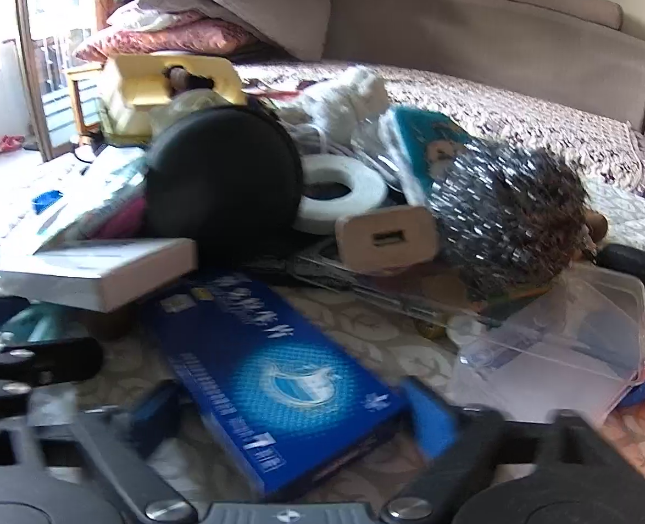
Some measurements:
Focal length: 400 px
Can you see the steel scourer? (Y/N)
Y.

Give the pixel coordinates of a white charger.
388,241

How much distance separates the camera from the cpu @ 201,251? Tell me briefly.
No cpu in view, so I can't say.

